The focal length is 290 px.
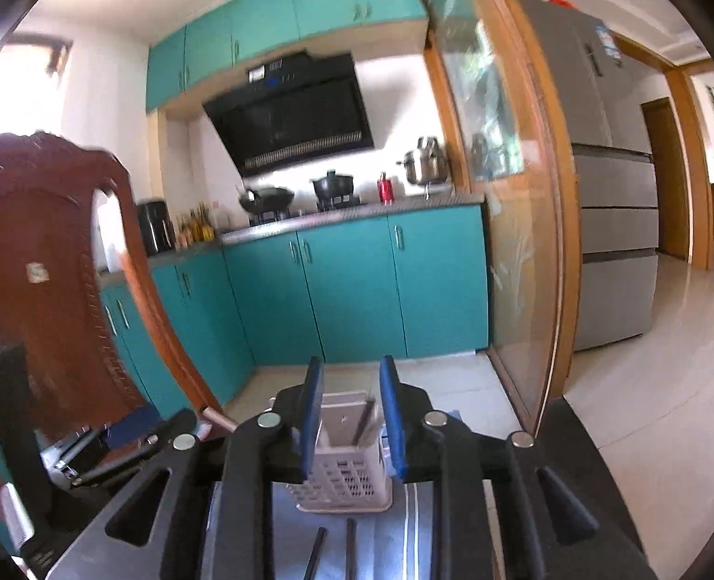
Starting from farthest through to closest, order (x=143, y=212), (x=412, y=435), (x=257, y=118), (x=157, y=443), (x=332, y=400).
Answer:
(x=257, y=118)
(x=143, y=212)
(x=332, y=400)
(x=157, y=443)
(x=412, y=435)

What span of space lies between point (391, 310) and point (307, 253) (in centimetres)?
46.2

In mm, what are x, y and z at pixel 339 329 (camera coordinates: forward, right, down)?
(1381, -84, 189)

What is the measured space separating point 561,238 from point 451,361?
90.8 cm

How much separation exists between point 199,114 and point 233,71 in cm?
57.9

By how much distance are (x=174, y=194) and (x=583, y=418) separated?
7.987 feet

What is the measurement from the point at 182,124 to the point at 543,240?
89.56 inches

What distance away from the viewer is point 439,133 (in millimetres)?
1492

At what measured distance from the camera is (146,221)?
41.86 inches

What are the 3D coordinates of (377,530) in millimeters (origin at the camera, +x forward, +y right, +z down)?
(263, 27, 297)

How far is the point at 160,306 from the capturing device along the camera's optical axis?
360mm

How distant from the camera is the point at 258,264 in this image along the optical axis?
1.337 metres

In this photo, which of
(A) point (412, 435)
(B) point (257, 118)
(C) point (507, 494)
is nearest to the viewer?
(C) point (507, 494)

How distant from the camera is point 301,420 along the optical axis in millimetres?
82

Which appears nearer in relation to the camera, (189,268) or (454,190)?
(189,268)

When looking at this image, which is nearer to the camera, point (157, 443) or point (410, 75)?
point (157, 443)

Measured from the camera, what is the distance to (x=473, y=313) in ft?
4.173

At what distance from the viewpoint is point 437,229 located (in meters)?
1.182

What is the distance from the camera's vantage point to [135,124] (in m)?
1.153

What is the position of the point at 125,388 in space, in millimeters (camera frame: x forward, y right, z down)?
(256, -286, 121)

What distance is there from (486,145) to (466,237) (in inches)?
16.16

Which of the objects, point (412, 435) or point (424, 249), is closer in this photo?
point (412, 435)

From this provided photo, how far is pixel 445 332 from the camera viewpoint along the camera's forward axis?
1321 millimetres
